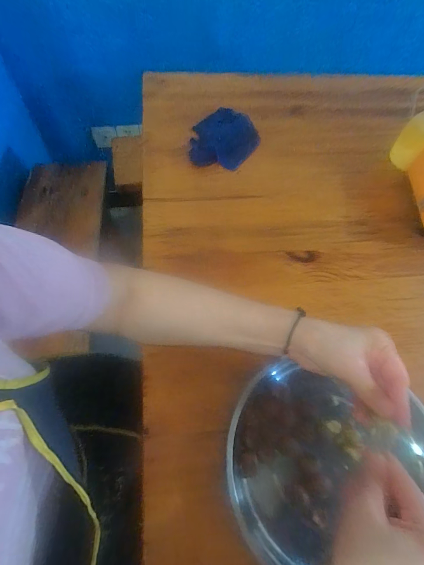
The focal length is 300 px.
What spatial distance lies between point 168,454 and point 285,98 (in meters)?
0.72

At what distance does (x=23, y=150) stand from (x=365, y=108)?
1.13 meters

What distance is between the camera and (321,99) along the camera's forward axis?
69.1 centimetres

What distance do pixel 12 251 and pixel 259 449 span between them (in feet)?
1.02

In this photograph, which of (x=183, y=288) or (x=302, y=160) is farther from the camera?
(x=302, y=160)

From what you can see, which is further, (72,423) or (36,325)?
(72,423)

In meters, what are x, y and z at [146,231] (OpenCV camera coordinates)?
(-0.103, -0.082, 0.478)

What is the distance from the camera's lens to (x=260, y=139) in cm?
58.9

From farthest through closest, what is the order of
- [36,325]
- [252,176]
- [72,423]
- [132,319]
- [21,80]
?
1. [21,80]
2. [252,176]
3. [72,423]
4. [132,319]
5. [36,325]

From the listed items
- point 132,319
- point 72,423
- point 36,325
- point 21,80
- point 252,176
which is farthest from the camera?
point 21,80

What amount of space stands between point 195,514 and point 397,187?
0.62m

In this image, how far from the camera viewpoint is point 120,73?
103.8 centimetres

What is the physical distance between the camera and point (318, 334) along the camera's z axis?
0.31m

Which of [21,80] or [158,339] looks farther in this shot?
[21,80]

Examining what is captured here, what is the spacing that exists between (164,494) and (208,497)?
0.05 metres

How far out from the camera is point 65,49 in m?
0.97

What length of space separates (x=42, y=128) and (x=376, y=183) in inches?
44.52

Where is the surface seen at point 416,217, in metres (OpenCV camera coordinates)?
(0.370, -0.118, 0.532)

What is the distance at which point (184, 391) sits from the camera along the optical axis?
36.6 centimetres

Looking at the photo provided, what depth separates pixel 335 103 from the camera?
2.261 feet

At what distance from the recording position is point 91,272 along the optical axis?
30.4cm

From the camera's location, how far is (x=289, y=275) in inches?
17.97

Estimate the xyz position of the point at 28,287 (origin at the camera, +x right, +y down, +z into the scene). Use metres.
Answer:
(-0.154, 0.004, 0.257)
